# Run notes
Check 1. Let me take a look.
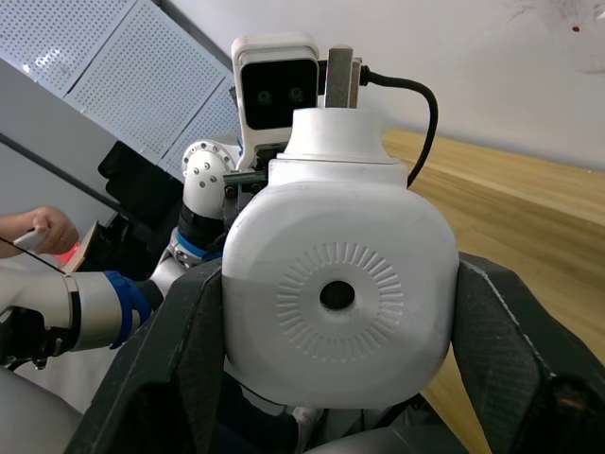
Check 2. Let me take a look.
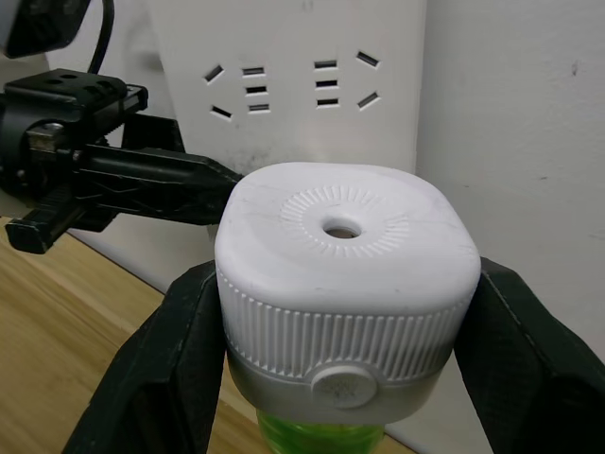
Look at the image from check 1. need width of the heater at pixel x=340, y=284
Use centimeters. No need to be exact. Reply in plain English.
6 centimetres or so.
